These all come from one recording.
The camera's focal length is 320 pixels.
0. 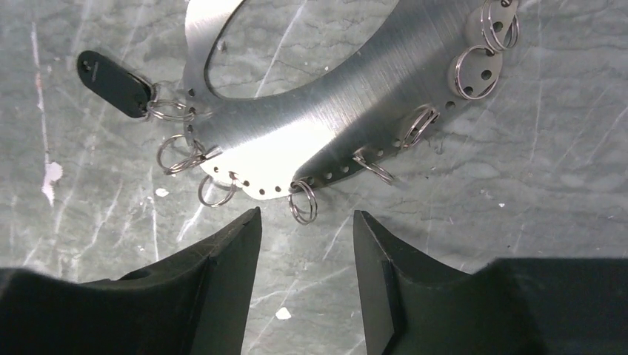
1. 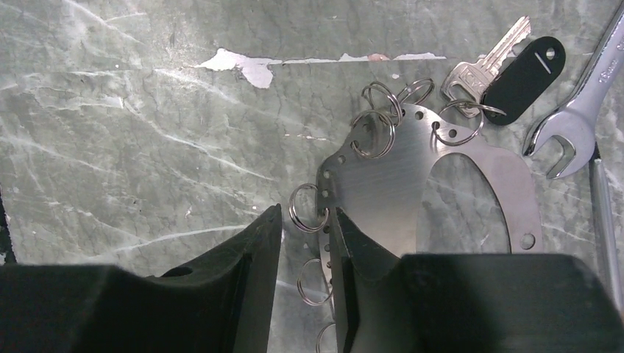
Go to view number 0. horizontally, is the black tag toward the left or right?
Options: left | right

left

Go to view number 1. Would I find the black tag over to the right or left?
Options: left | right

right

